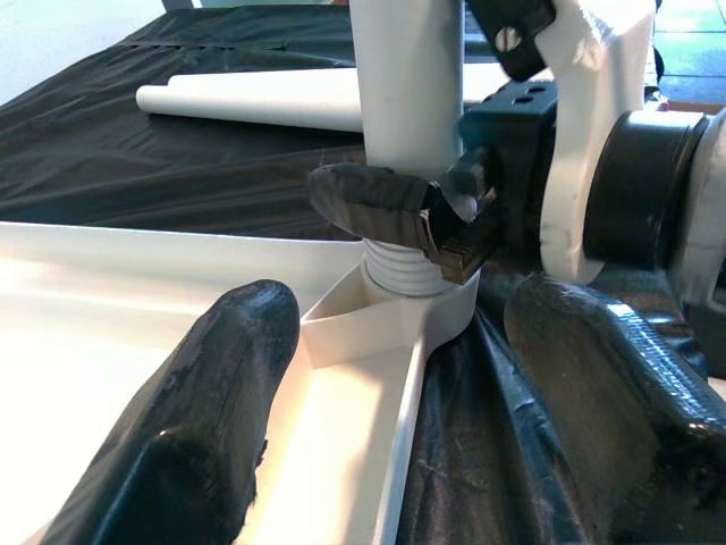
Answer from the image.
> Looking at this photo, is the spot at (381, 429) farther from the camera than the spot at (364, 261)?
A) Yes B) No
B
> Estimate how far the spot at (300, 57) lies from the spot at (364, 261) in the physical scene.
A) 118 cm B) 35 cm C) 19 cm D) 64 cm
B
> Is it the case that the spot at (491, 345) lies farther from the camera than the spot at (188, 338)?
A) No B) Yes
B
> Need depth of the spot at (369, 200) from the camera.
A) 15 cm B) 7 cm
A
> Report the depth value at the spot at (300, 57).
A) 21 cm B) 4 cm C) 46 cm D) 10 cm
C
